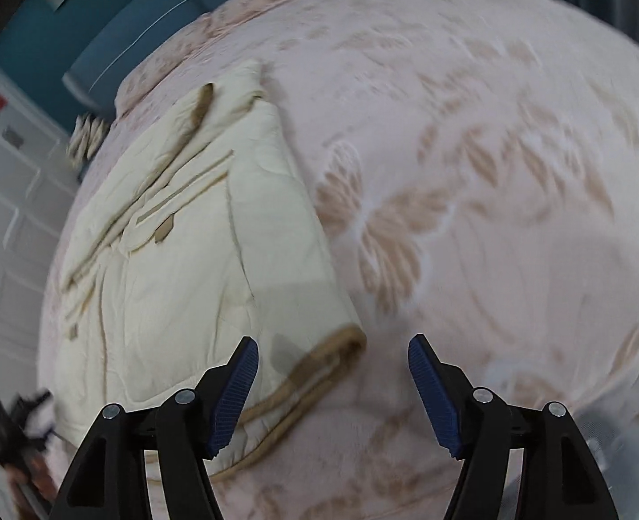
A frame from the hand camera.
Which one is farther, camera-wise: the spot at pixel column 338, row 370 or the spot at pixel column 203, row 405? The spot at pixel column 338, row 370
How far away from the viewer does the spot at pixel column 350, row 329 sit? 11.9 cm
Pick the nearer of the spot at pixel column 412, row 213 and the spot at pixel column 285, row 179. The spot at pixel column 412, row 213
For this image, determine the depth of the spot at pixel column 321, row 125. 22.5 cm
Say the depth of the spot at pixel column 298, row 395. 12.4 cm
